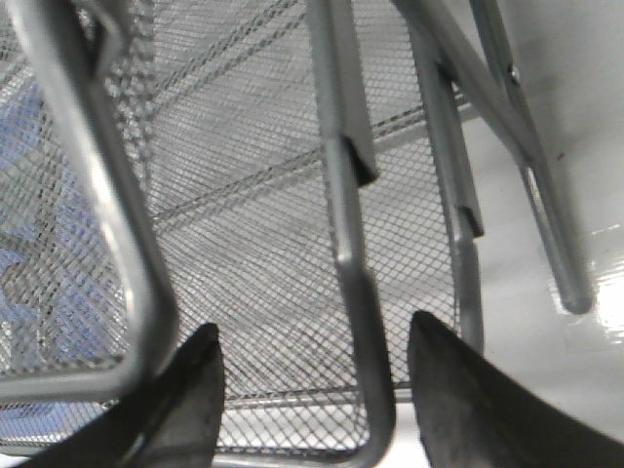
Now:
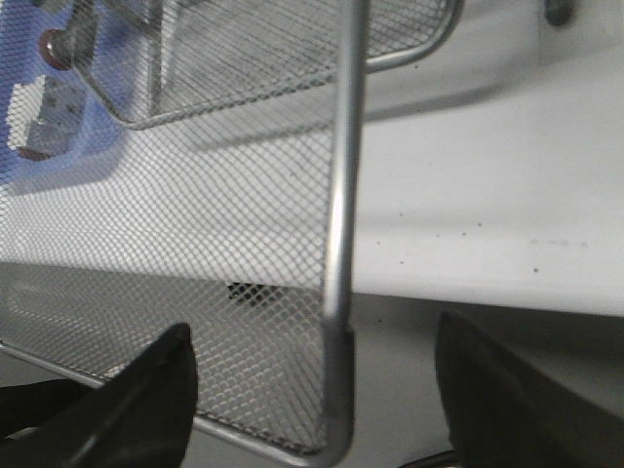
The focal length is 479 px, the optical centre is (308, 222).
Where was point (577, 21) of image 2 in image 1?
[596, 302]
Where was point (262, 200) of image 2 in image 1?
out of view
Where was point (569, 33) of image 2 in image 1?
[590, 315]
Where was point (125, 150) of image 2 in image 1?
hidden
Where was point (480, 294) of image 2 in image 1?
out of view
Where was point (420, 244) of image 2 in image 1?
out of view
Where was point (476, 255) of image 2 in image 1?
out of view
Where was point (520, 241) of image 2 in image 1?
out of view
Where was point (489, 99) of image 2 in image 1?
hidden
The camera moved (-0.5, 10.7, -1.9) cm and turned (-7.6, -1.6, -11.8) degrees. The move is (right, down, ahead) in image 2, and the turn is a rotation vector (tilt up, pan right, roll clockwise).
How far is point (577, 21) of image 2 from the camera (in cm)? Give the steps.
In image 1: (596, 302)
Lens distortion: small
Corrected for the turn = (596, 302) rotated by (7.6, 1.6, 11.8) degrees = (592, 297)
Shift in y = 297 - 21 = 276 px
Pixels from centre = 297 - 222 = 75 px
Depth = (focal length × move down - pixels from centre × move ahead) / shift = (479 × 10.7 - 75 × (-1.9)) / 276 = (5125.3 - (-142.5)) / 276 = 5267.8 / 276 = 19.1 cm
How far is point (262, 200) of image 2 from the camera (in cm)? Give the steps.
In image 1: out of view, so can't triangulate
Depth by eye ≈ 28.2 cm
